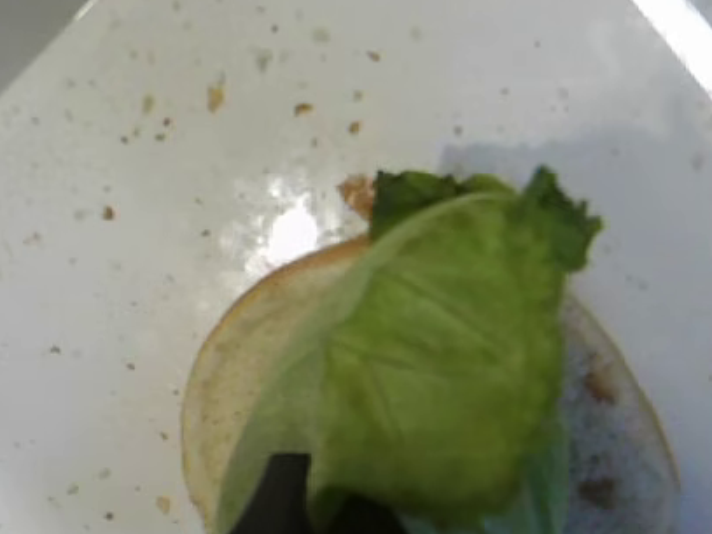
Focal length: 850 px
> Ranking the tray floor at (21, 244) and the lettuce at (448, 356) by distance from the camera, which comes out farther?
the tray floor
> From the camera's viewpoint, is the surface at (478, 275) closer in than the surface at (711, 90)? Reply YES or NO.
YES
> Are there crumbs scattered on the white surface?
Yes, there are crumbs scattered across it.
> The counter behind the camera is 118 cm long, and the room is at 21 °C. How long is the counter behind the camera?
118 cm.
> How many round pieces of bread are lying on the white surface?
There is one round piece of bread.
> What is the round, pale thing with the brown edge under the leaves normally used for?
Making a sandwich or burger.
